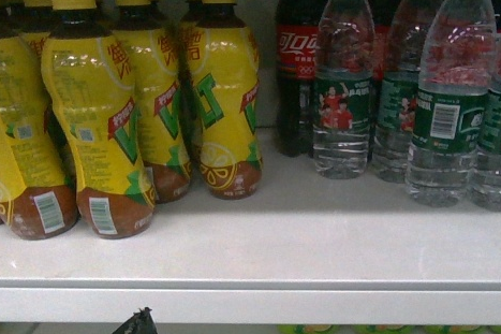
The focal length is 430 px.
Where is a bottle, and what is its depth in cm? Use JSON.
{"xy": [458, 53], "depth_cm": 37.9}
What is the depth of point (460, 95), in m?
0.389
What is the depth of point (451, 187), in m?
0.441
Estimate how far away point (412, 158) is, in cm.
44.5
